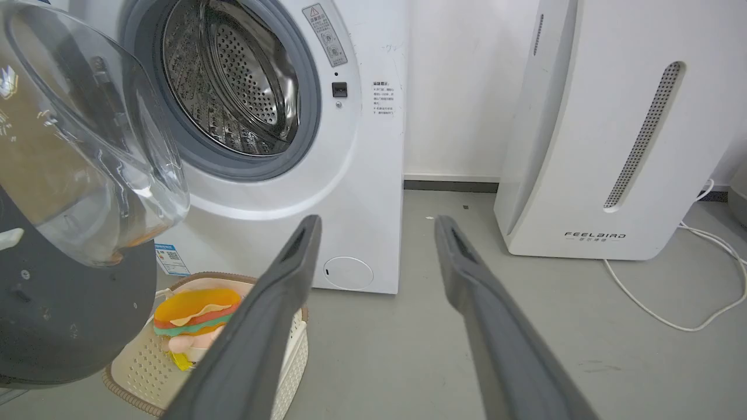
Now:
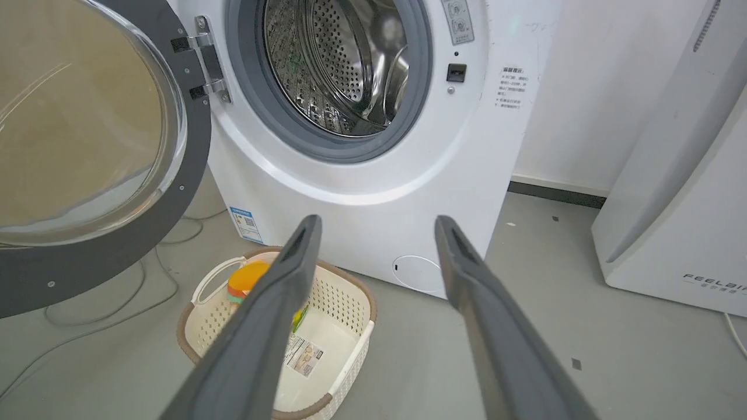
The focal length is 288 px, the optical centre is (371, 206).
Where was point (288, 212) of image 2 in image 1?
[214, 238]
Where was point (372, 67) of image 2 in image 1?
[282, 91]
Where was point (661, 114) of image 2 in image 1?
[521, 108]
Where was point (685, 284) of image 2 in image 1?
[568, 241]
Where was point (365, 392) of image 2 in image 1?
[311, 393]
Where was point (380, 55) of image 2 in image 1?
[288, 80]
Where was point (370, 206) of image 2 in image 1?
[291, 216]
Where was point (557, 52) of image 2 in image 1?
[439, 67]
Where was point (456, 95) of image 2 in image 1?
[343, 108]
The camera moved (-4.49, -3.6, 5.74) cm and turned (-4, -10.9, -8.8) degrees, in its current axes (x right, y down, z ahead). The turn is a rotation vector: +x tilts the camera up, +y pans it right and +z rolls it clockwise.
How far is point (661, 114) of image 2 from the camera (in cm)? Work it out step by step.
In image 1: (521, 108)
Lens distortion: too large to triangulate
Depth ≈ 54.6 cm
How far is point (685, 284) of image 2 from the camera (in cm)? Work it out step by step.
In image 1: (568, 241)
Lens distortion: too large to triangulate
Depth ≈ 57.7 cm
